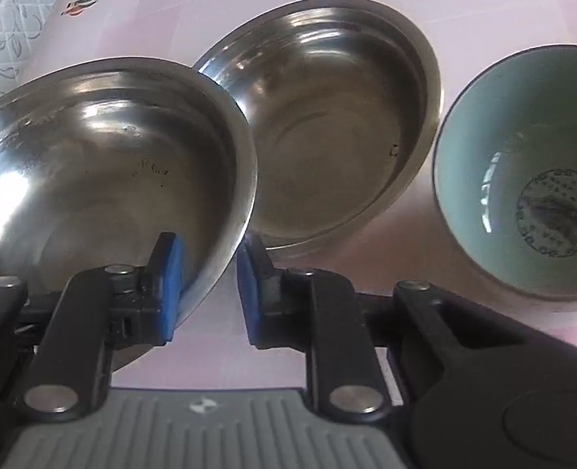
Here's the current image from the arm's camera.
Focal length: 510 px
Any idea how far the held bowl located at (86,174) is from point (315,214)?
They're about 5.1 inches apart.
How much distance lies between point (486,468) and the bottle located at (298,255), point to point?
There isn't a bottle in this view.
